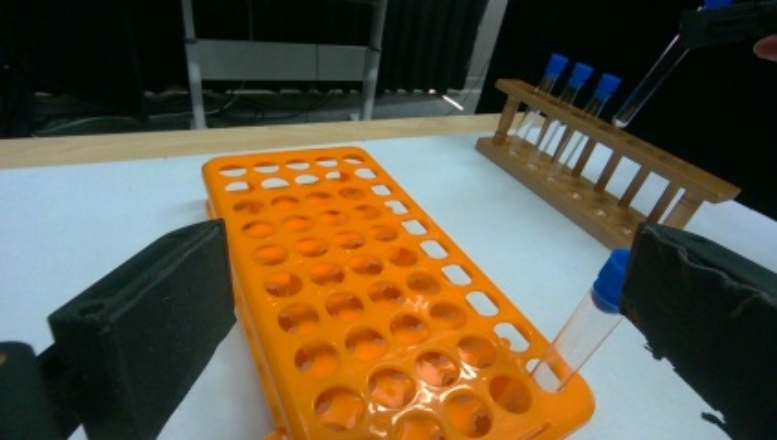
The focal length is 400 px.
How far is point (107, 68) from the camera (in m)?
1.401
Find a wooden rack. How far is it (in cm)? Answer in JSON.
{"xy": [603, 213], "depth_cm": 38.2}
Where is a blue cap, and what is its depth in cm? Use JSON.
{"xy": [607, 285], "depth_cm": 13.6}
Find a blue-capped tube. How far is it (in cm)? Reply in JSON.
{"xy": [558, 63], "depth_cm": 38.8}
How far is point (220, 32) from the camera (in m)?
1.740
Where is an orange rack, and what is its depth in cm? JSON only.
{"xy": [398, 349], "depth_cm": 17.3}
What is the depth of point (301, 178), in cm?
30.9
